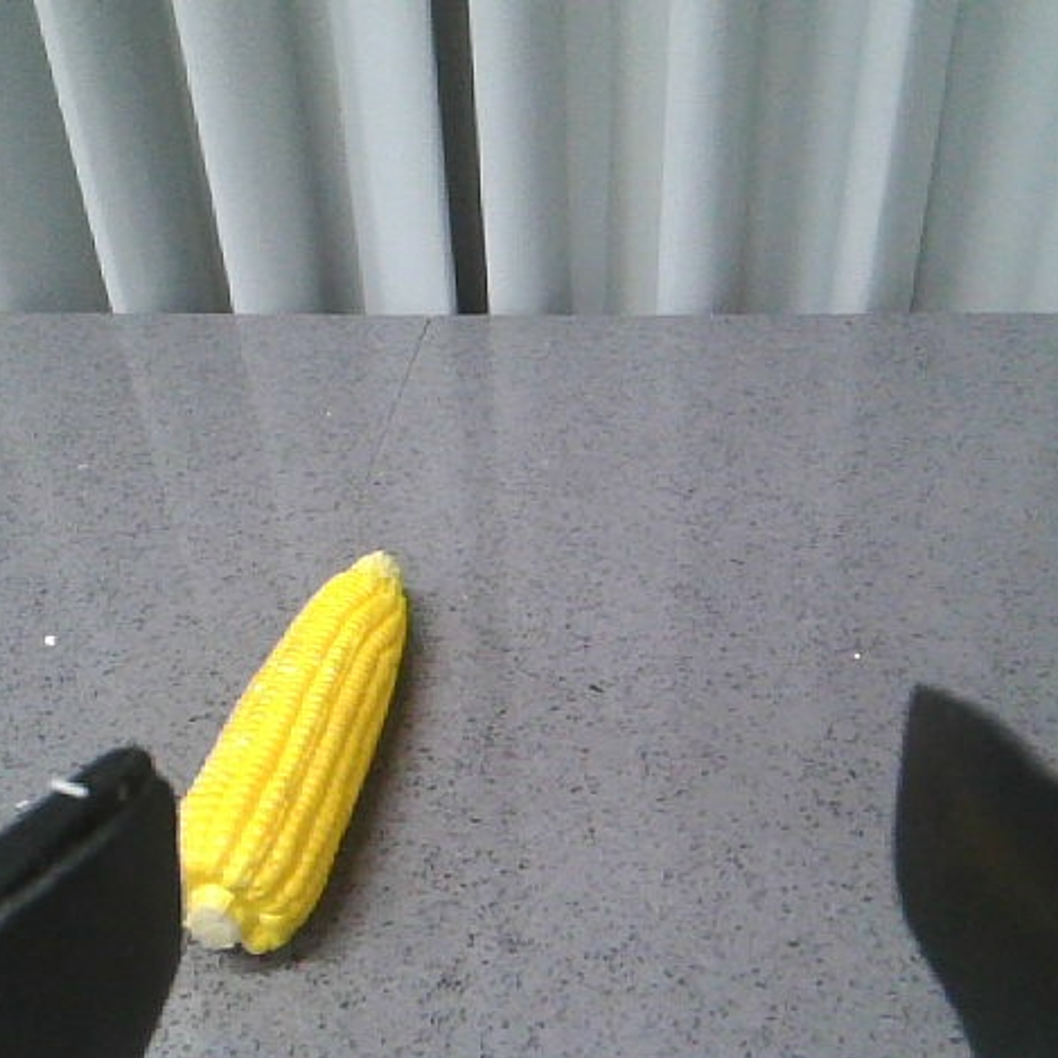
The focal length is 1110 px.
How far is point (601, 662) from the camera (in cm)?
45.3
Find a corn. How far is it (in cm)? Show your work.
Position in the image: (267, 806)
Opposite edges: (226, 723), (363, 775)
Size in the image = √((363 - 226)² + (775 - 723)²) = 147 px
True size ≈ 4.8 cm
Depth = focal length × true size / size in the image = 1110 × 4.8 / 147 = 36.2 cm
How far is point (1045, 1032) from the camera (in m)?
0.090
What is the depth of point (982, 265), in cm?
72.0
